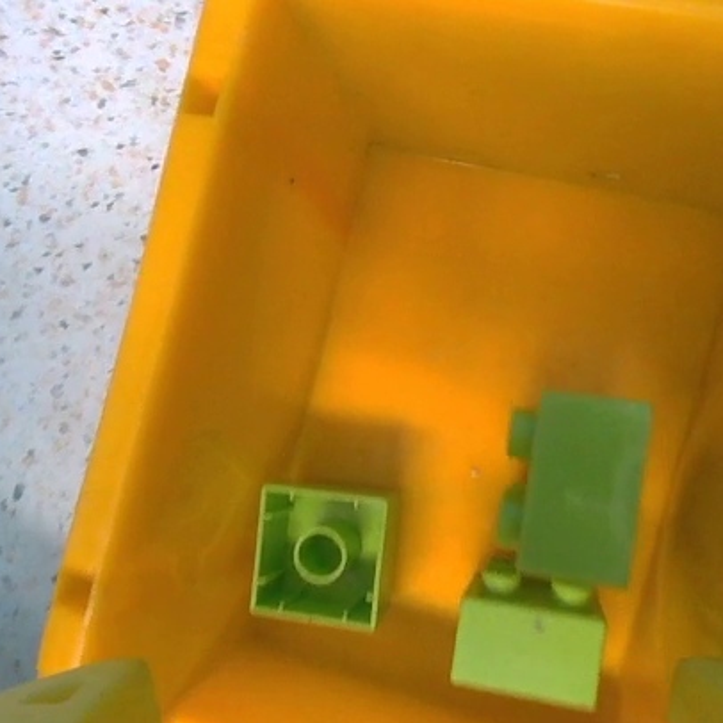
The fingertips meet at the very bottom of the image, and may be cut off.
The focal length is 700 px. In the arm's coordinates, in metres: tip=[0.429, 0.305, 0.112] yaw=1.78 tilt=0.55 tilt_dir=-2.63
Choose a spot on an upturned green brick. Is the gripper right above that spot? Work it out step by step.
Upturned green brick: at (319, 556)
Spot straight below the gripper: (460, 609)
Error right in the picture ≈ -0.037 m
Error up in the picture ≈ 0.010 m
Picture right, in the arm's axes = (cos(yaw), sin(yaw)) = (cos(1.78), sin(1.78)) = (-0.208, 0.978)
Picture up, in the arm's axes = (-sin(yaw), cos(yaw)) = (-0.978, -0.208)
Move = error right × picture right + error up × picture up = -0.037 × (-0.208, 0.978) + 0.010 × (-0.978, -0.208) = (-0.002, -0.038) m
New position = tip + move = (0.429, 0.305) + (-0.002, -0.038) = (0.427, 0.267) m
Distance to move = √((-0.002)² + (-0.038)²) = 0.038 m
Lined up (within 0.02 m)? 0.038 ≥ 0.02, so no
